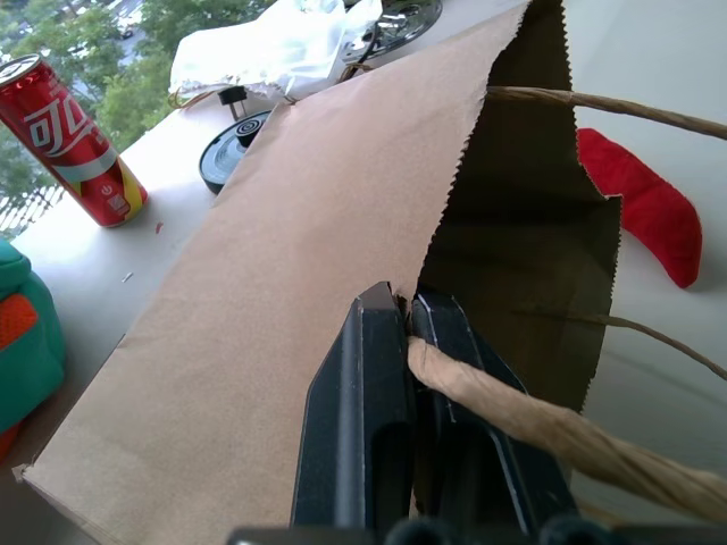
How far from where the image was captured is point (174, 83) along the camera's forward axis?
1.796 ft

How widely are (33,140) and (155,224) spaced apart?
0.113 m

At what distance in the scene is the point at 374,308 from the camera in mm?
76

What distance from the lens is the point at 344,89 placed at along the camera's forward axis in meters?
0.200

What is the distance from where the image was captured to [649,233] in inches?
9.08

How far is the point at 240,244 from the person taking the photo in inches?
7.03

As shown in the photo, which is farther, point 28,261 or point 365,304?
point 28,261

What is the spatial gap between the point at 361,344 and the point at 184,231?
36.5 centimetres

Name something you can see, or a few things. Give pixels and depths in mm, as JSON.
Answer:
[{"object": "red chili toy", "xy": [642, 204], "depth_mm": 235}]

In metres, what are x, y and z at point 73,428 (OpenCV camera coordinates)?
(-0.109, 0.060, 0.167)

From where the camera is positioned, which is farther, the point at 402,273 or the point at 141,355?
the point at 141,355

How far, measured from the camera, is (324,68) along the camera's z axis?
452mm

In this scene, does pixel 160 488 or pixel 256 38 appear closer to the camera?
pixel 160 488

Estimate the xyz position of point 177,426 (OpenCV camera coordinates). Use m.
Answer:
(-0.056, 0.047, 0.134)

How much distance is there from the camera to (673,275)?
8.79 inches

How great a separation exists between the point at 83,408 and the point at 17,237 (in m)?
0.401

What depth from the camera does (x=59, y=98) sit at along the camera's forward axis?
14.34 inches
